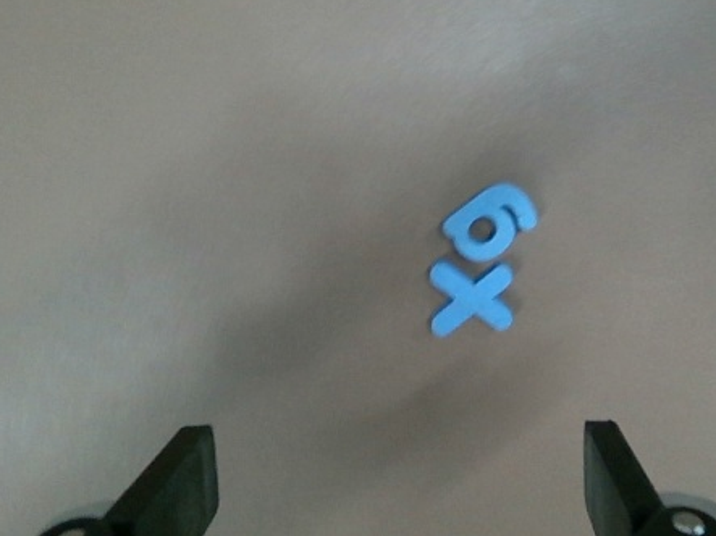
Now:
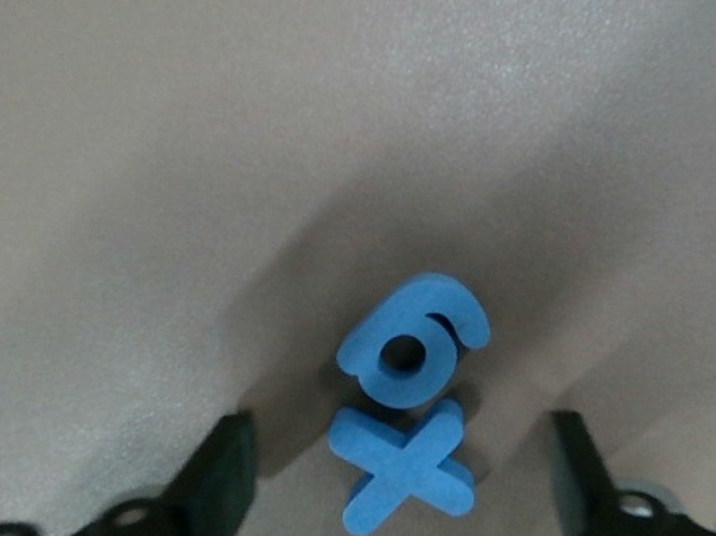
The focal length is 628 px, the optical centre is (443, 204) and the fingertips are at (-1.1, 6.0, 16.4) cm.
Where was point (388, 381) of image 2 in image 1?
[472, 244]
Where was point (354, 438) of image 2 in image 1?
[444, 276]
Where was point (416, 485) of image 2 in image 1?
[478, 308]
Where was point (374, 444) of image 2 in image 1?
[456, 282]
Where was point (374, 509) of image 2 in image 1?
[451, 320]
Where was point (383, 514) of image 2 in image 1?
[456, 323]
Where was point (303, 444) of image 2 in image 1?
[411, 278]
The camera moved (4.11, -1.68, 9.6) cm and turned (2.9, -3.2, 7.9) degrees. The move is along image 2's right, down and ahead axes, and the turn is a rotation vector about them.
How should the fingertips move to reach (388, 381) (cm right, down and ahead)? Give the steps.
Match in image 1: (472, 244)
Lens distortion: small
Corrected for the turn = (472, 244) rotated by (-2.9, 3.2, -7.9) degrees = (515, 269)
Shift in x = 515 - 388 = 127 px
Pixels from centre = 515 - 443 = 72 px
Depth = (focal length * move right - pixels from centre * move ahead) / shift = (628 * 4.11 - 72 * 9.6) / 127 = (2581.08 - 691.2) / 127 = 1889.88 / 127 = 14.9 cm
Right of the camera = (x - centre x) * depth / focal length = (388 - 443) * 14.9 / 628 = -1.3 cm
Down from the camera = (y - centre y) * depth / focal length = (381 - 204) * 14.9 / 628 = 4.2 cm
Offset = (right, down, depth) - fingertips = (-1.3, 4.2, 14.9) - (-1.1, 6.0, 16.4) = (-0.2, -1.8, -1.5) cm
Would closing now pinch that exact spot? no
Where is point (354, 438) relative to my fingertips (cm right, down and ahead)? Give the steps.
Match in image 1: (444, 276)
Lens distortion: small
Corrected for the turn = (444, 276) rotated by (-2.9, 3.2, -7.9) degrees = (491, 305)
Shift in x = 491 - 354 = 137 px
Pixels from centre = 491 - 443 = 48 px
Depth = (focal length * move right - pixels from centre * move ahead) / shift = (628 * 4.11 - 48 * 9.6) / 137 = (2581.08 - 460.8) / 137 = 2120.28 / 137 = 15.5 cm
Right of the camera = (x - centre x) * depth / focal length = (354 - 443) * 15.5 / 628 = -2.2 cm
Down from the camera = (y - centre y) * depth / focal length = (438 - 204) * 15.5 / 628 = 5.8 cm
Offset = (right, down, depth) - fingertips = (-2.2, 5.8, 15.5) - (-1.1, 6.0, 16.4) = (-1.1, -0.2, -0.9) cm
Would closing now pinch that exact spot? yes
